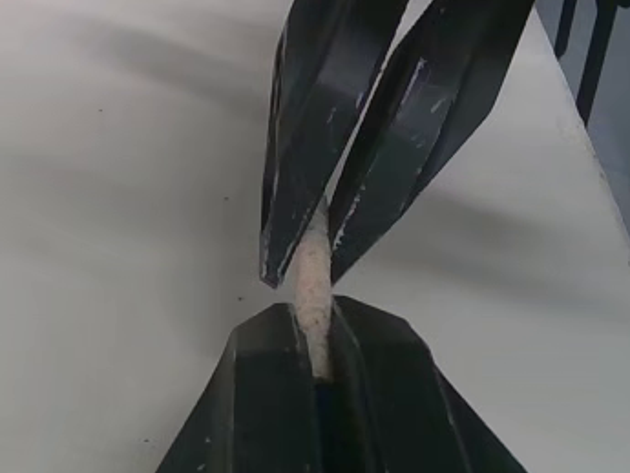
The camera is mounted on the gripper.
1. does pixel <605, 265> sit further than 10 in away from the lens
nope
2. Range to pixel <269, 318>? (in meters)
0.089 m from the camera.
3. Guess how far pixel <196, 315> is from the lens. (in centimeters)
Around 12.1 cm.
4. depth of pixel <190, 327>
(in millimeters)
Close to 119 mm.
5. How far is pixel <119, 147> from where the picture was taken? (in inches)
The camera is 5.7 in from pixel <119, 147>.
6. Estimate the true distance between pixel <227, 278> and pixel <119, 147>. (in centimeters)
Roughly 4.0 cm.
